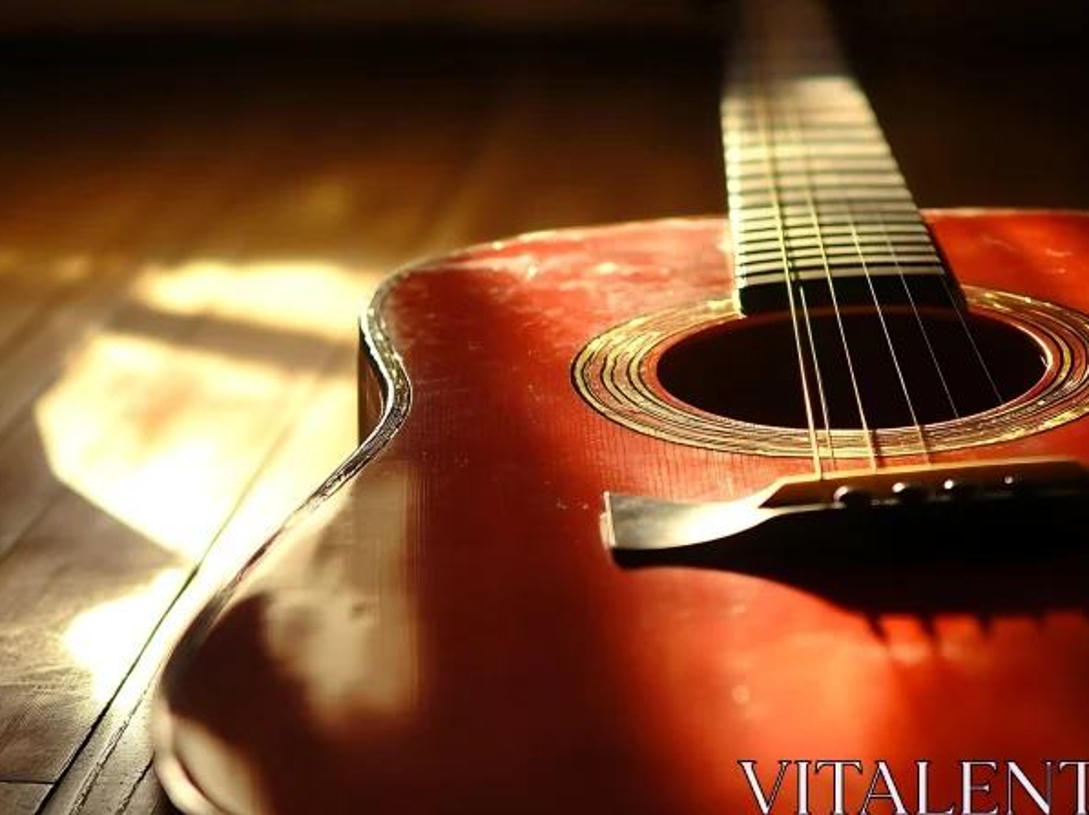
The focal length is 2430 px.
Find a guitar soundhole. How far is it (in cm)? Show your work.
Pixel: (874, 376)
Edges: (655, 372), (1046, 361)
Apparent size = sqrt((1046 - 655)^2 + (372 - 361)^2) = 391 px
True size: about 10.0 cm
Distance = focal length * true size / apparent size = 2430 * 10.0 / 391 = 62.1 cm
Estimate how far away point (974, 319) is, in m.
0.616
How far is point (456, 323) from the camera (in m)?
0.623
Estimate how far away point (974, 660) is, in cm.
48.3
